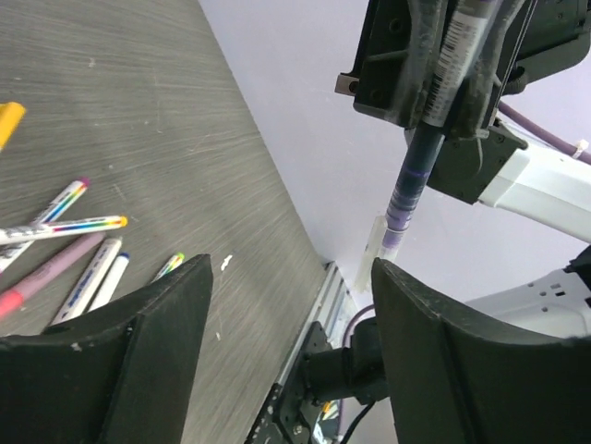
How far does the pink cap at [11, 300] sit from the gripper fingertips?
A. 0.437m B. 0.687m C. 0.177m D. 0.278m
C. 0.177m
